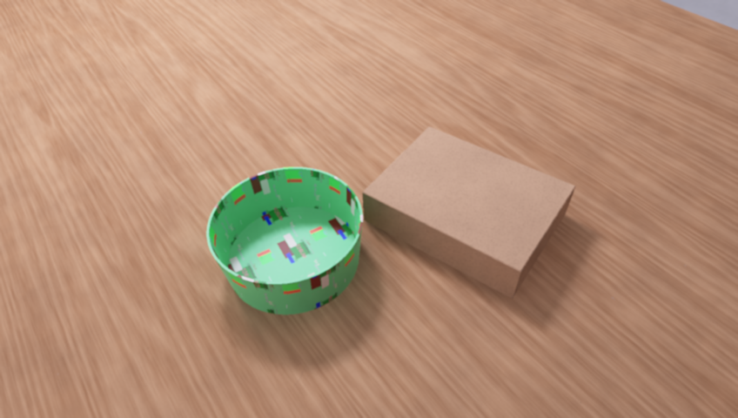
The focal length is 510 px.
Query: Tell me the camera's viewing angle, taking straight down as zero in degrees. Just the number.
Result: 43
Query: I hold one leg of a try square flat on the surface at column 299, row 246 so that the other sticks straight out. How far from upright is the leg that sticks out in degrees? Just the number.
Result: 0
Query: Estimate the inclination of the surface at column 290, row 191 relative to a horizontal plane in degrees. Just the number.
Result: 84
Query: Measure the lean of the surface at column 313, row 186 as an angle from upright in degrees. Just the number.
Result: 6
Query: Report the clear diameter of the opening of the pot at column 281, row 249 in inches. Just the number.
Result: 5
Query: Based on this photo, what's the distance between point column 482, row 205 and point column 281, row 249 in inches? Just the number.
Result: 8
